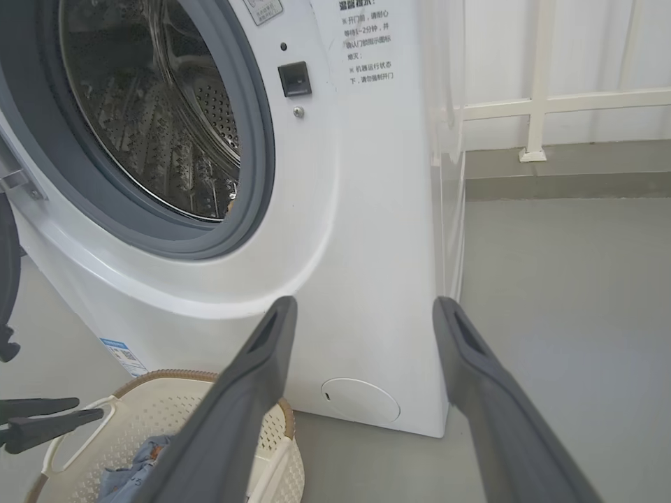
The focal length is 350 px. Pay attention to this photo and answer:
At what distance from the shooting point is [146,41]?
0.568 m

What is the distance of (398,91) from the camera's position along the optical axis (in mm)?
209

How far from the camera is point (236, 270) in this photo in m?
0.395

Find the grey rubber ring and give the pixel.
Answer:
(256, 175)

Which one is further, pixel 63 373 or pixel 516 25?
pixel 516 25

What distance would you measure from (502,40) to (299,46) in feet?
2.867

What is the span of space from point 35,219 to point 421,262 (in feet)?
1.588

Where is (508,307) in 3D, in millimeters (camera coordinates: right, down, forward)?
(319, 104, 621)

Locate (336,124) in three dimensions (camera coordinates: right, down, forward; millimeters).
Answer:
(1, -90, 243)

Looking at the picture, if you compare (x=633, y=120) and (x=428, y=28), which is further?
(x=633, y=120)

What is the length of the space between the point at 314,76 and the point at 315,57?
1.2cm

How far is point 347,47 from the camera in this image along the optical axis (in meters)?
0.205

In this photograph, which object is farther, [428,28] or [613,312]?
[613,312]

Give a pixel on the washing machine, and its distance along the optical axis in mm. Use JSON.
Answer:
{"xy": [362, 209], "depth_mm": 269}

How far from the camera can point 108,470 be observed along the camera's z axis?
1.401ft

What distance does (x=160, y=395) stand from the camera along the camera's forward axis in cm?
49.6

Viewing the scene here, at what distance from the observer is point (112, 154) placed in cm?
46.1

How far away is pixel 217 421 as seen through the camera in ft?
0.208

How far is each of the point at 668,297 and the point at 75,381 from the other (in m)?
1.126
